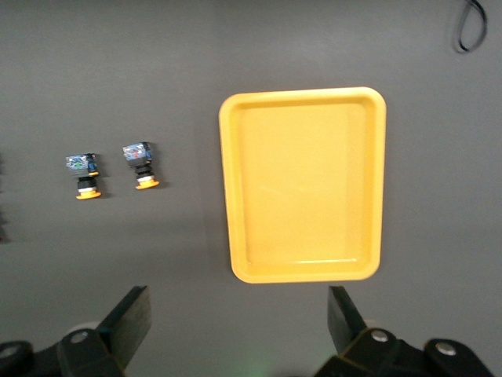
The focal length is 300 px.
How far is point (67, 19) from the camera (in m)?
0.495
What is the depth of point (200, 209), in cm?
56.1
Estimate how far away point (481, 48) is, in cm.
48.0
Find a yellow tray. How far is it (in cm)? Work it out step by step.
Location: (303, 151)
Opposite edges: (301, 90), (311, 281)
Size in pixels = sqrt((311 - 301)^2 + (281 - 90)^2) = 191 px
Real size ≈ 33.4 cm
Depth = focal length * real size / size in pixels = 300 * 33.4 / 191 = 52.5 cm
